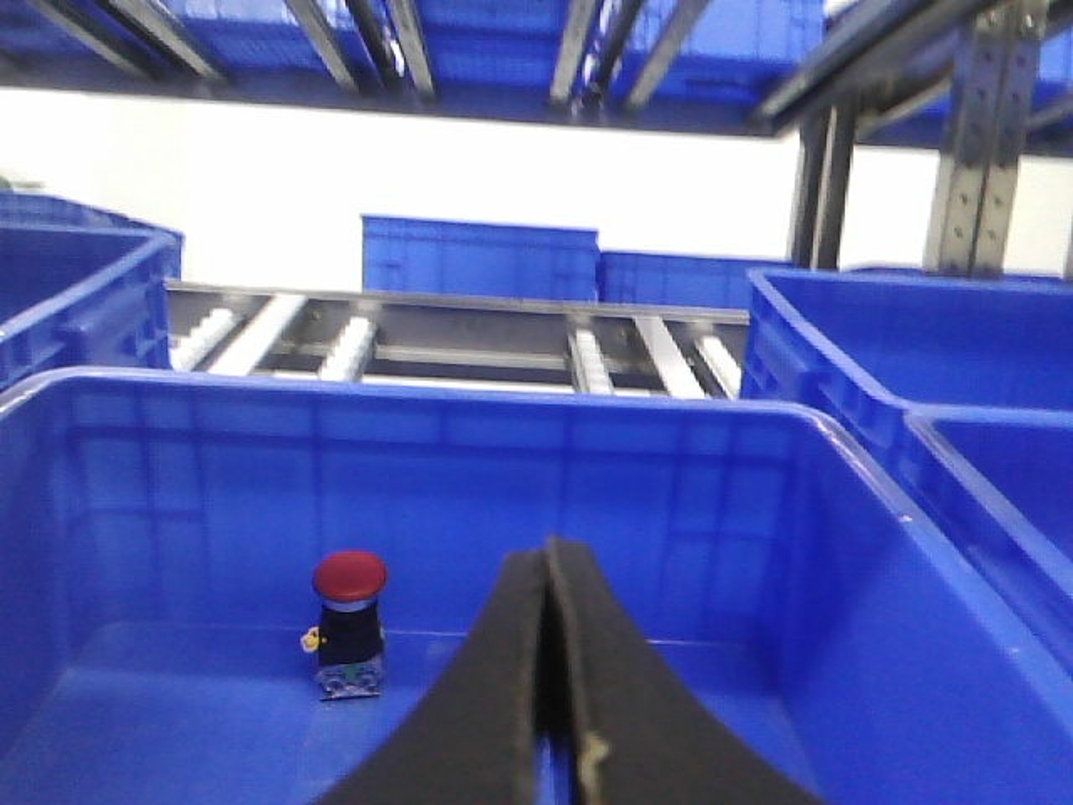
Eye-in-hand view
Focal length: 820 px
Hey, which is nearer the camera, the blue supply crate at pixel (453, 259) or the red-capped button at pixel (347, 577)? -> the red-capped button
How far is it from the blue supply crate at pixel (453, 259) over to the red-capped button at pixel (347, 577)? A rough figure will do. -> 112 cm
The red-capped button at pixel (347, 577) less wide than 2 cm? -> no
